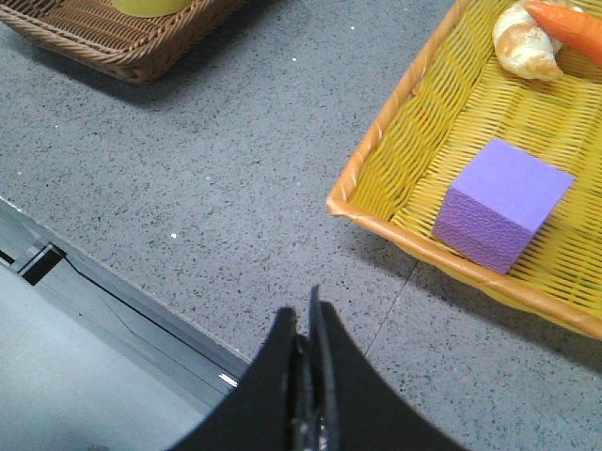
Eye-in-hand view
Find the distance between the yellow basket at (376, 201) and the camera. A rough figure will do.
Approx. 0.34 meters
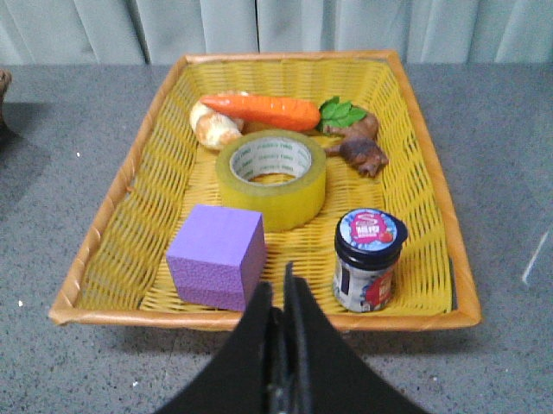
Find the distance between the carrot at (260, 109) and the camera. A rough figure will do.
Approx. 0.48 meters
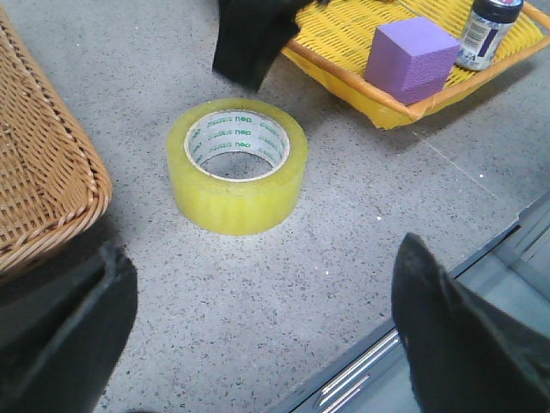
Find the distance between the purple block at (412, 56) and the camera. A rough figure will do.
Approx. 0.39 meters
